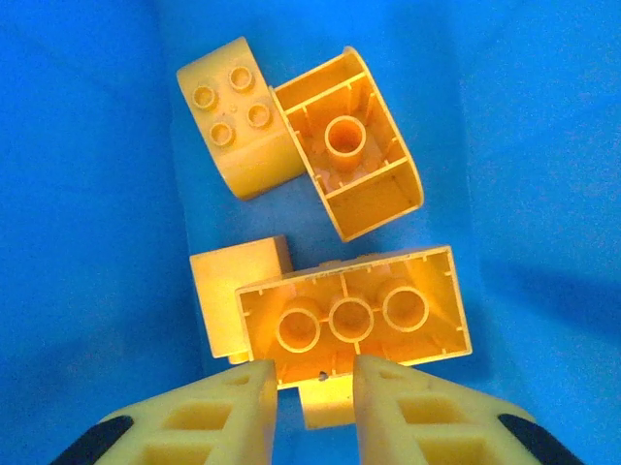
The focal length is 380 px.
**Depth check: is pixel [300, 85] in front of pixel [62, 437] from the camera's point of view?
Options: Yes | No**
No

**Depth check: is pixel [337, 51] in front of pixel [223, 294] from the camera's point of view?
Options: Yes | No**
No

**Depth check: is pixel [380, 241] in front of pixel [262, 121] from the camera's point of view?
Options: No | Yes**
No

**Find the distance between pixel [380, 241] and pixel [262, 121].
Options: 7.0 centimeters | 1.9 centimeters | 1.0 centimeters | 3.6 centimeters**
7.0 centimeters

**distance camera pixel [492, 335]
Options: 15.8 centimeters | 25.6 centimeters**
15.8 centimeters

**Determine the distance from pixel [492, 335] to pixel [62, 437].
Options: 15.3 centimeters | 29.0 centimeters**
15.3 centimeters

